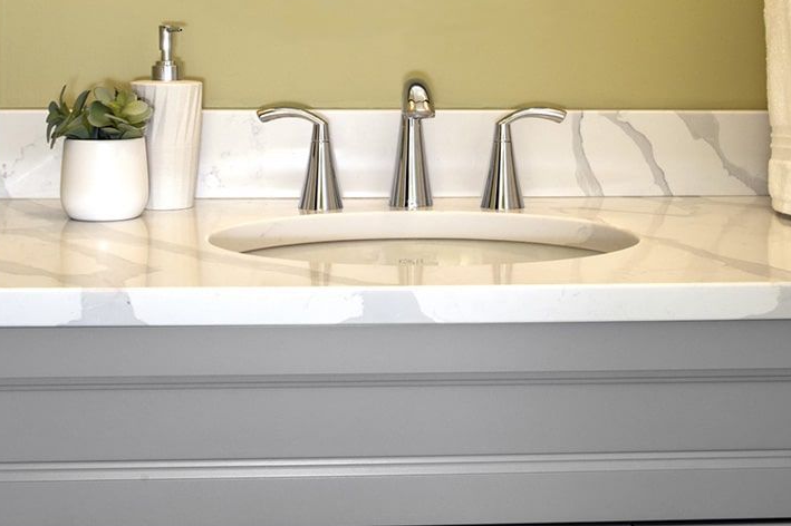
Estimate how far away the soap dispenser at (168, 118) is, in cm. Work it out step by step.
Edges: (161, 23), (184, 210)
Real size ≈ 23.1 cm
Apparent size = √((184 - 161)² + (210 - 23)²) = 188 px
Focal length ≈ 1100 px
Depth = focal length · real size / apparent size = 1100 · 23.1 / 188 = 135.2 cm
